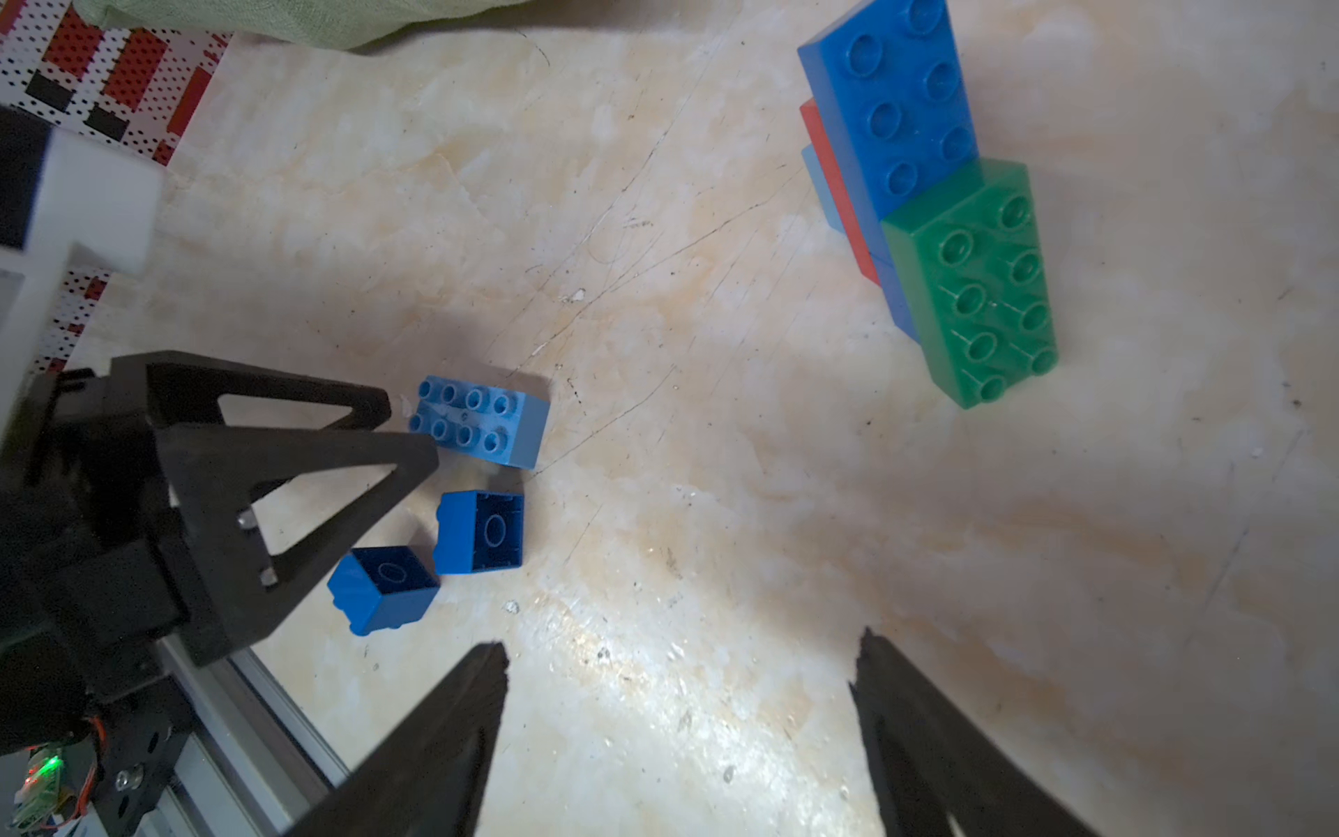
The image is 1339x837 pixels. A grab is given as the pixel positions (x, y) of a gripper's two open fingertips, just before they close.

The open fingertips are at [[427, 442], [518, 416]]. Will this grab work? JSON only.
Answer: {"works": false, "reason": "misses"}

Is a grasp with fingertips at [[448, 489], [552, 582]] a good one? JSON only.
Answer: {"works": true}

